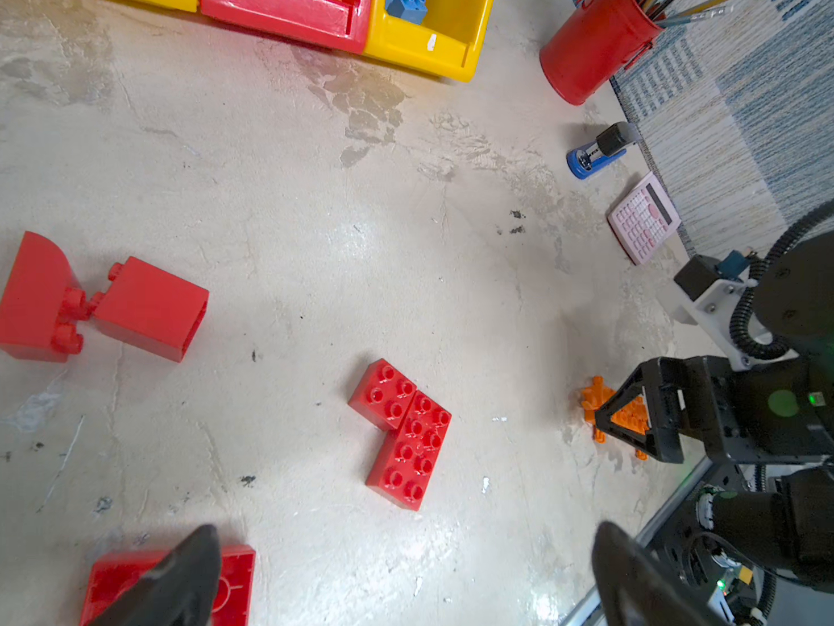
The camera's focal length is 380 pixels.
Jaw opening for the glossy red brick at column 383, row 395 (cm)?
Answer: 3.5 centimeters
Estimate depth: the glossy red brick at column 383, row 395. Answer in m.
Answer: 0.240 meters
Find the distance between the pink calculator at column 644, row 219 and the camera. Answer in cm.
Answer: 51.0 centimeters
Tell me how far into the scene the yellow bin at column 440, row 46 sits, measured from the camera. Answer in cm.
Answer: 34.5 centimeters
